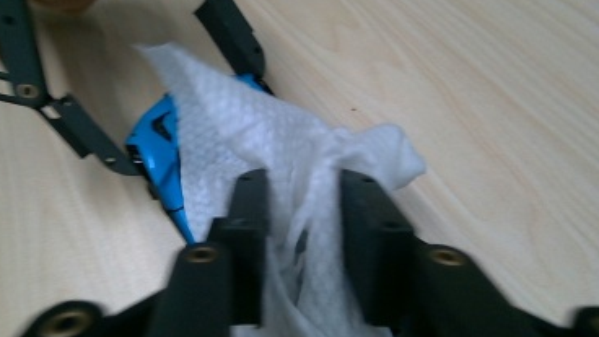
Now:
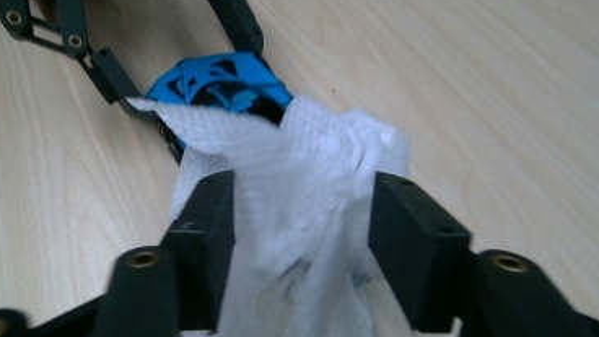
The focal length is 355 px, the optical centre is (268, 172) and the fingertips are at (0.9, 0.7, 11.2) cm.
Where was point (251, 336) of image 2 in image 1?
out of view
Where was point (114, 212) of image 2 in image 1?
[99, 280]
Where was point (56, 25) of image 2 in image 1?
[7, 73]
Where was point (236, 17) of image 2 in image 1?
[229, 34]
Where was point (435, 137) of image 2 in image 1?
[485, 160]
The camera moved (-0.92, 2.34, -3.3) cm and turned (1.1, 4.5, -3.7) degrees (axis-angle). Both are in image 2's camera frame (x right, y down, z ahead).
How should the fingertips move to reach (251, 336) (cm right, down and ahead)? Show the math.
In image 1: out of view, so can't triangulate
Depth ≈ 12.8 cm
Right of the camera = (x − centre x) × depth ÷ focal length = (251 − 268) × 12.8 ÷ 355 = -0.6 cm
Down from the camera = (y − centre y) × depth ÷ focal length = (336 − 172) × 12.8 ÷ 355 = 5.9 cm
From the fingertips = (right, down, depth) − fingertips = (-0.6, 5.9, 12.8) − (0.9, 0.7, 11.2) = (-1.5, 5.2, 1.6) cm
Would the fingertips close on that exact spot? no
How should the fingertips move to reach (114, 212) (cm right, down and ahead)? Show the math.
In image 1: (99, 280)
Lens distortion: small
Corrected for the turn = (99, 280) rotated by (-1.1, -4.5, 3.7) degrees = (55, 280)
Parallax in y = 280 − 212 = 68 px
Pixels from centre = 280 − 172 = 108 px
Depth = (focal length × move down − pixels from centre × move ahead) ÷ parallax = (355 × 2.34 − 108 × (-3.3)) ÷ 68 = (830.7 − (-356.4)) ÷ 68 = 1187.1 ÷ 68 = 17.5 cm
Right of the camera = (x − centre x) × depth ÷ focal length = (114 − 268) × 17.5 ÷ 355 = -7.6 cm
Down from the camera = (y − centre y) × depth ÷ focal length = (212 − 172) × 17.5 ÷ 355 = 2.0 cm
From the fingertips = (right, down, depth) − fingertips = (-7.6, 2.0, 17.5) − (0.9, 0.7, 11.2) = (-8.5, 1.3, 6.3) cm
Would the fingertips close on that exact spot? no
